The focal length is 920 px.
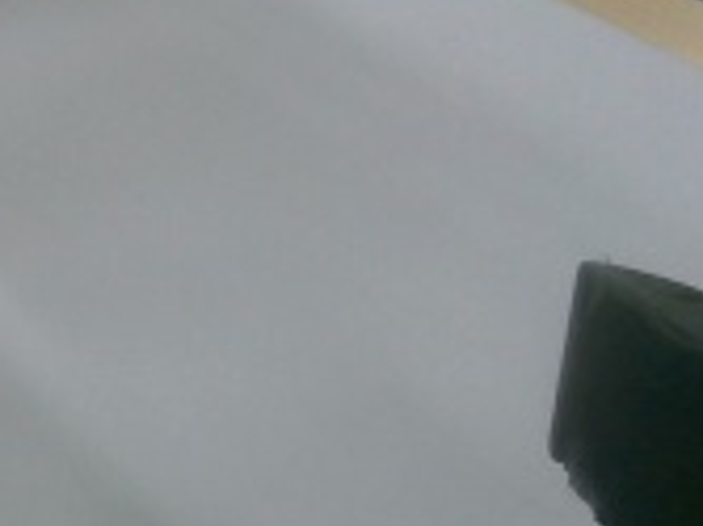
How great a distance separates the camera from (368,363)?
10.39 inches

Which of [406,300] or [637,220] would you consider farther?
[637,220]

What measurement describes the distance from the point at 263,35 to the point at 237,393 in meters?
0.171

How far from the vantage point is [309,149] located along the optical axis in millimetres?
321

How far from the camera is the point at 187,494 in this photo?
0.736ft

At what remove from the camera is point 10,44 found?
12.94 inches

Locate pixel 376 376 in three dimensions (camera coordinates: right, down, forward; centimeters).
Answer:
(0.5, 3.1, 26.2)

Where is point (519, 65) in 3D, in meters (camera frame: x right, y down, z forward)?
(0.063, -0.078, 0.381)

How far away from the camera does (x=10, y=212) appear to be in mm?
273

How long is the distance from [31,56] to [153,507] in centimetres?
18.8

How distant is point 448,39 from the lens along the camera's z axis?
0.385 meters

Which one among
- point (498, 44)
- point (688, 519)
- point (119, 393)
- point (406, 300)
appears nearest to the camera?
point (688, 519)

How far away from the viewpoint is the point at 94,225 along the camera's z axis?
277mm

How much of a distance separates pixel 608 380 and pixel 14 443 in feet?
0.553

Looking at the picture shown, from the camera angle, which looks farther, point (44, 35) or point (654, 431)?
point (44, 35)

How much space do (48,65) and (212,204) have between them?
0.303 ft

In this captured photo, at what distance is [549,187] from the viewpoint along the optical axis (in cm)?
33.3

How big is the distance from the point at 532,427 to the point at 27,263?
0.487ft

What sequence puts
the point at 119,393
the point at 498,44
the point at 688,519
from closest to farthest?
the point at 688,519 → the point at 119,393 → the point at 498,44

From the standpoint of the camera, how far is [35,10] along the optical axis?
1.137ft

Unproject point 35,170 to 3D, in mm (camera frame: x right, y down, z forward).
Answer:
(-103, -31, 288)

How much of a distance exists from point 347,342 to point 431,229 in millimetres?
57
